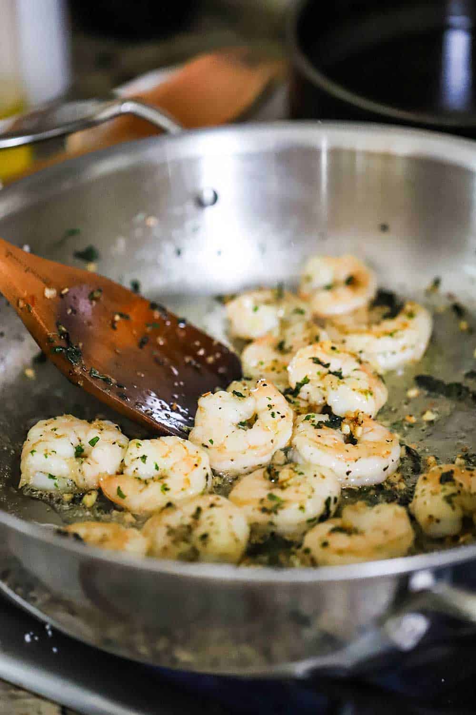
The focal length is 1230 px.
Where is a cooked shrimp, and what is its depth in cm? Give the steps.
Position in the image: (359, 535)
Endpoints: (302, 550), (409, 524)
Span in pixels = √((409 − 302)² + (550 − 524)²) = 110 px
Physical span ≈ 4.7 cm
Distance from the camera = focal length × physical span ÷ span in pixels = 1230 × 4.7 ÷ 110 = 52.6 cm
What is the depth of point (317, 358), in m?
0.629
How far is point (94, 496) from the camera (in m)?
0.587
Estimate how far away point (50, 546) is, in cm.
48.2
